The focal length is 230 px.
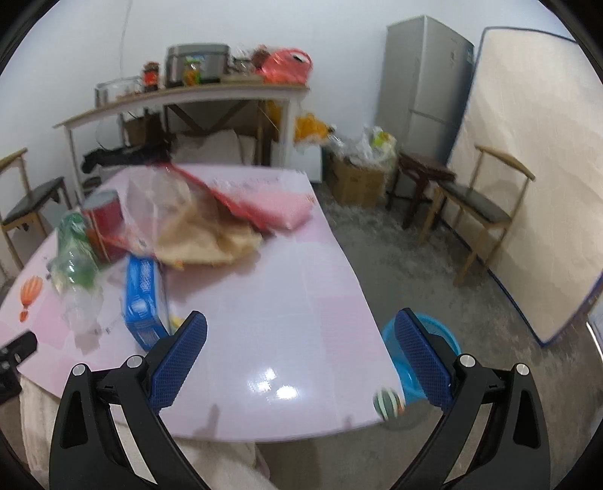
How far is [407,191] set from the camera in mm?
1695

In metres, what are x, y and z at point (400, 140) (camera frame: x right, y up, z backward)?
(0.802, 0.862, -1.567)

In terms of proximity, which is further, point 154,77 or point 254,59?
point 254,59

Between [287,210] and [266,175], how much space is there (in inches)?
10.04

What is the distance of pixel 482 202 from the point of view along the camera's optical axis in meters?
0.92

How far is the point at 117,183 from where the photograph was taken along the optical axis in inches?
19.74

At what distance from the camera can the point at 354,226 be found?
4.422 feet

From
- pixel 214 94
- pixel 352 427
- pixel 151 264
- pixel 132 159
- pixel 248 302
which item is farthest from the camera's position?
pixel 132 159

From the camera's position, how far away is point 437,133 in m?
1.45

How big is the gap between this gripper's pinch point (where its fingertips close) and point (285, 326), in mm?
106

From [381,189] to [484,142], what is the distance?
0.89 metres

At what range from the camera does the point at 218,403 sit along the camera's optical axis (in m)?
0.15

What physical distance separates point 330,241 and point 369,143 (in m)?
1.97

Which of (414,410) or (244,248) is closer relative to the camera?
(244,248)

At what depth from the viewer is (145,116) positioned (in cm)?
118.3

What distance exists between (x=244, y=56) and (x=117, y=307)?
1145 millimetres

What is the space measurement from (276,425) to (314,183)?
177.7 cm

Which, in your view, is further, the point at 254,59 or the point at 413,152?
the point at 413,152

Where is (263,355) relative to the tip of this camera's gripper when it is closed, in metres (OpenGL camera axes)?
(-0.033, -0.061, -0.067)

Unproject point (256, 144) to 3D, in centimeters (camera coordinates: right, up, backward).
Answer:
(-27.0, 67.4, -136.5)

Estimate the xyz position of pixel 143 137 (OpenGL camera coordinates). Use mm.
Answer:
(-1120, 811, -1254)

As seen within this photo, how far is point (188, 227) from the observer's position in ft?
0.78

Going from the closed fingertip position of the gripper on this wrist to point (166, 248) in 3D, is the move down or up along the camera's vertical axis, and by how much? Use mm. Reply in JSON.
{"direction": "up", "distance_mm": 37}

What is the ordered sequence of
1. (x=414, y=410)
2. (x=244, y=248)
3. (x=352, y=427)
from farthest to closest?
1. (x=414, y=410)
2. (x=244, y=248)
3. (x=352, y=427)

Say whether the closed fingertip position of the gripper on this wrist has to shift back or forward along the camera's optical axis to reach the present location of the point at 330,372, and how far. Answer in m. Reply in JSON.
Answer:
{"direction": "forward", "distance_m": 0.059}

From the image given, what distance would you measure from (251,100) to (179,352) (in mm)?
1811

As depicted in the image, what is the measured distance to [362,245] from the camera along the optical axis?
1204mm
